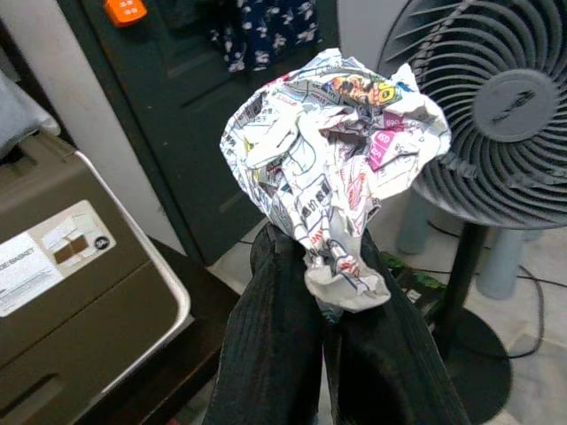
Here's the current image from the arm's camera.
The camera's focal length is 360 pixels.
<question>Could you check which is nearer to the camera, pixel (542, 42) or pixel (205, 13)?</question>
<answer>pixel (542, 42)</answer>
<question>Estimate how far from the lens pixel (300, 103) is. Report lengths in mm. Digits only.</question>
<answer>83</answer>
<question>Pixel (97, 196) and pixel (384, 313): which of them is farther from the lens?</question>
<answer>pixel (97, 196)</answer>
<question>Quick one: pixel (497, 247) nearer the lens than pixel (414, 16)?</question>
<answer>No.</answer>
